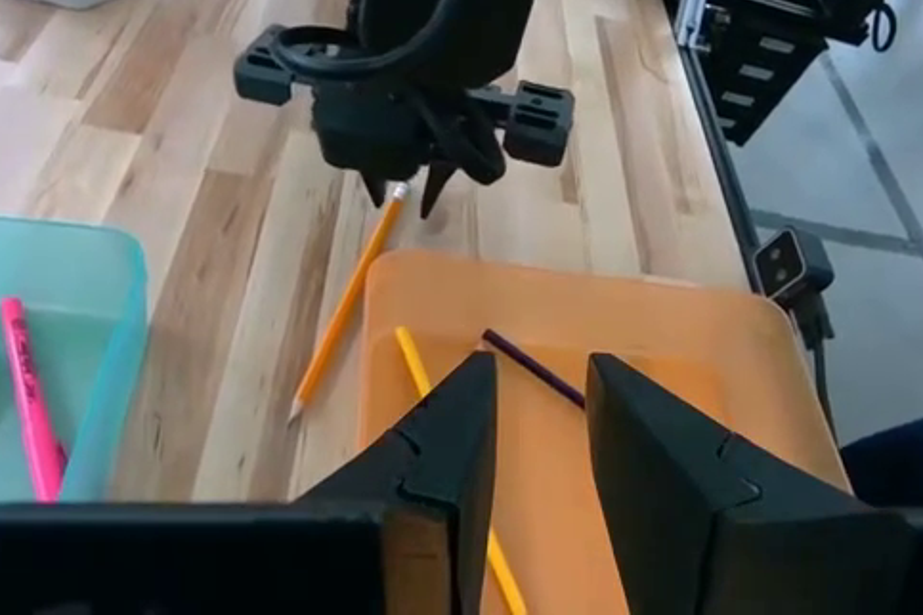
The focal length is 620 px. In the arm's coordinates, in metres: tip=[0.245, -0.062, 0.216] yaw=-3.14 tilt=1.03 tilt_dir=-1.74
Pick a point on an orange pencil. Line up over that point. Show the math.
Orange pencil: at (327, 340)
Spot straight below the gripper: (387, 608)
Offset right in the picture ~ -0.049 m
Offset up in the picture ~ 0.134 m
Picture right, in the arm's axes = (cos(yaw), sin(yaw)) = (cos(-3.14), sin(-3.14)) = (-1.000, -0.002)
Picture up, in the arm's axes = (-sin(yaw), cos(yaw)) = (0.002, -1.000)
Move = offset right * picture right + offset up * picture up = -0.049 * (-1.000, -0.002) + 0.134 * (0.002, -1.000) = (0.049, -0.134) m
New position = tip + move = (0.245, -0.062) + (0.049, -0.134) = (0.294, -0.196) m
Distance to move = sqrt(0.049**2 + (-0.134)**2) = 0.143 m
Lined up before moving (within 0.02 m)? 0.143 >= 0.02, so no
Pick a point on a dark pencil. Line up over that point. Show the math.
Dark pencil: at (493, 337)
Spot straight below the gripper: (387, 608)
Offset right in the picture ~ 0.047 m
Offset up in the picture ~ 0.148 m
Picture right, in the arm's axes = (cos(yaw), sin(yaw)) = (cos(-3.14), sin(-3.14)) = (-1.000, -0.002)
Picture up, in the arm's axes = (-sin(yaw), cos(yaw)) = (0.002, -1.000)
Move = offset right * picture right + offset up * picture up = 0.047 * (-1.000, -0.002) + 0.148 * (0.002, -1.000) = (-0.047, -0.148) m
New position = tip + move = (0.245, -0.062) + (-0.047, -0.148) = (0.198, -0.210) m
Distance to move = sqrt((-0.047)**2 + (-0.148)**2) = 0.155 m
Lined up before moving (within 0.02 m)? 0.155 >= 0.02, so no
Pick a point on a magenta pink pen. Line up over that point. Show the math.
Magenta pink pen: at (42, 451)
Spot straight below the gripper: (387, 608)
Offset right in the picture ~ -0.163 m
Offset up in the picture ~ 0.053 m
Picture right, in the arm's axes = (cos(yaw), sin(yaw)) = (cos(-3.14), sin(-3.14)) = (-1.000, -0.002)
Picture up, in the arm's axes = (-sin(yaw), cos(yaw)) = (0.002, -1.000)
Move = offset right * picture right + offset up * picture up = -0.163 * (-1.000, -0.002) + 0.053 * (0.002, -1.000) = (0.163, -0.053) m
New position = tip + move = (0.245, -0.062) + (0.163, -0.053) = (0.408, -0.115) m
Distance to move = sqrt(0.163**2 + (-0.053)**2) = 0.171 m
Lined up before moving (within 0.02 m)? 0.171 >= 0.02, so no
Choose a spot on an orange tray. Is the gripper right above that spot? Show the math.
Orange tray: at (702, 337)
Spot straight below the gripper: (387, 608)
Offset right in the picture ~ 0.183 m
Offset up in the picture ~ 0.162 m
Picture right, in the arm's axes = (cos(yaw), sin(yaw)) = (cos(-3.14), sin(-3.14)) = (-1.000, -0.002)
Picture up, in the arm's axes = (-sin(yaw), cos(yaw)) = (0.002, -1.000)
Move = offset right * picture right + offset up * picture up = 0.183 * (-1.000, -0.002) + 0.162 * (0.002, -1.000) = (-0.183, -0.162) m
New position = tip + move = (0.245, -0.062) + (-0.183, -0.162) = (0.062, -0.224) m
Distance to move = sqrt((-0.183)**2 + (-0.162)**2) = 0.244 m
Lined up (within 0.02 m)? 0.244 >= 0.02, so no
